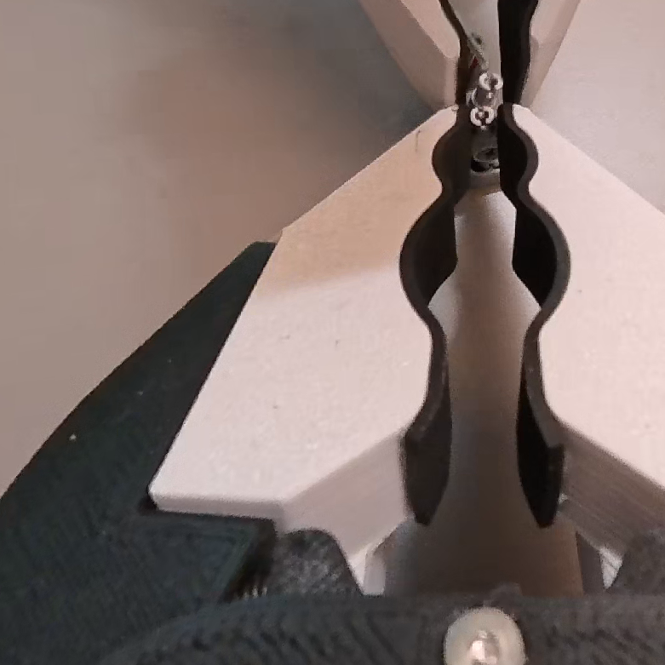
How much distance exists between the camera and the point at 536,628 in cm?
5.5

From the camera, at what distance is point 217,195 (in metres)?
0.171

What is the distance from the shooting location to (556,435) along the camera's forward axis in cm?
7.1

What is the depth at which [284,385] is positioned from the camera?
80mm

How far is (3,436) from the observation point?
0.548 feet

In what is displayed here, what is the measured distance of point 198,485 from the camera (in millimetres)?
74

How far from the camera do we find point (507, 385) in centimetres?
15.5

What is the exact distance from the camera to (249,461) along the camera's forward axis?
0.245 feet

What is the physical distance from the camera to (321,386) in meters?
0.080
